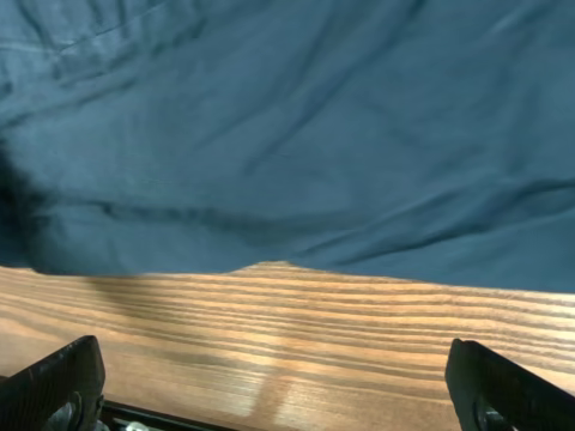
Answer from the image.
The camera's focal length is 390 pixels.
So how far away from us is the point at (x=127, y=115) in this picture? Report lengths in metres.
Depth: 0.267 metres.
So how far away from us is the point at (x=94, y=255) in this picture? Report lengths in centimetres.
Roughly 33.2 centimetres.
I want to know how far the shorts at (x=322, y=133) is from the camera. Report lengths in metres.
It's roughly 0.223 metres from the lens.
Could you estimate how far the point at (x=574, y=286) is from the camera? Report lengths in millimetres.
That's 209 millimetres.
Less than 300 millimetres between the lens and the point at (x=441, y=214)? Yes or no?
Yes.
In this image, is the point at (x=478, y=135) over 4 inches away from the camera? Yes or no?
Yes.
